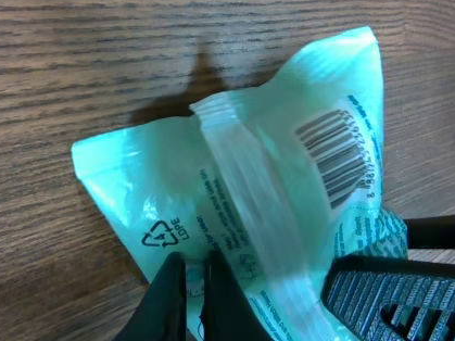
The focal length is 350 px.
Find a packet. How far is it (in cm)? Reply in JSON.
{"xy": [245, 179], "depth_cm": 8.7}
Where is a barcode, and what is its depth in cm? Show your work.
Location: (328, 135)
Endpoints: (317, 166), (360, 145)
Apparent size = sqrt((360 - 317)^2 + (166 - 145)^2) = 48 px
Physical size: about 1.3 cm
Distance = focal length * physical size / apparent size = 350 * 1.3 / 48 = 9.5 cm
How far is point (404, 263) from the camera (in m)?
0.10
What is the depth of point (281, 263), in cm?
9.3
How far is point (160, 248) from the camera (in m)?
0.09
